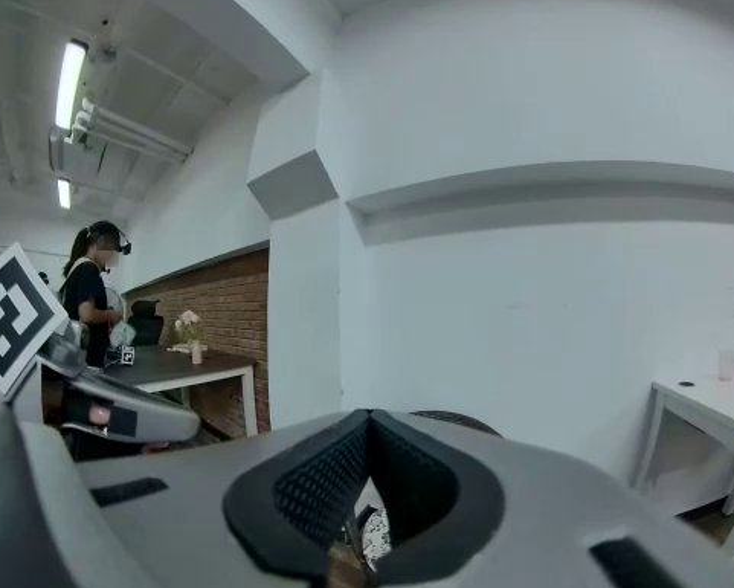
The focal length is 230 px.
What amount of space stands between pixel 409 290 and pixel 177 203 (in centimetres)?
263.7

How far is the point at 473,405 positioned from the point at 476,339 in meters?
0.244

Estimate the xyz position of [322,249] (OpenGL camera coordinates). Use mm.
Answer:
(-173, 173, -881)

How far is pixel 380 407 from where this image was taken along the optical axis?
2.973 feet

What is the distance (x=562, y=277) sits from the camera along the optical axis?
649 millimetres

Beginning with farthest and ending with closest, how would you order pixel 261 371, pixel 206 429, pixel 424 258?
pixel 206 429, pixel 261 371, pixel 424 258

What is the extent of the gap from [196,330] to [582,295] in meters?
1.823

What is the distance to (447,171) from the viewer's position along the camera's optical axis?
707 mm

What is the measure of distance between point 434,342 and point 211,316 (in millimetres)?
1688

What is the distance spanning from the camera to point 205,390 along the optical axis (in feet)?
5.275

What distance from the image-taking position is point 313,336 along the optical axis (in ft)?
2.847

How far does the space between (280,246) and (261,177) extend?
31.3 cm

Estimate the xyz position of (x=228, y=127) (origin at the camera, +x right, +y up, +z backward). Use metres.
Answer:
(-1.258, 1.517, -1.644)

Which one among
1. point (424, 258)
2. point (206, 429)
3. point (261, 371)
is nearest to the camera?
point (424, 258)

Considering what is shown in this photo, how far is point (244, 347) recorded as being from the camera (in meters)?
1.378

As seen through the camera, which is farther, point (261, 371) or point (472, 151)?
point (261, 371)

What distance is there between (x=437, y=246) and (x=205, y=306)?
1838 mm

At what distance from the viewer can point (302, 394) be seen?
0.874 meters

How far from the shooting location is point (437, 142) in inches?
28.72

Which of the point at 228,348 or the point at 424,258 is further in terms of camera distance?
the point at 228,348

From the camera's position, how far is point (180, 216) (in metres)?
1.868

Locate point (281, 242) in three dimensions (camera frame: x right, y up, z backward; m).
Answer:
(-0.388, 0.237, -1.000)

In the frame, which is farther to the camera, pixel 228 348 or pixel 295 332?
pixel 228 348
